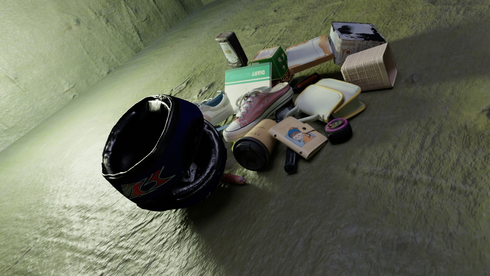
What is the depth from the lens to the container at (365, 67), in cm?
90.1
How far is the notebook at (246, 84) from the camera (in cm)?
109.1
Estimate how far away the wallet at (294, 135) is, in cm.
81.5
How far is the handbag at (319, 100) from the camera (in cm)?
88.1
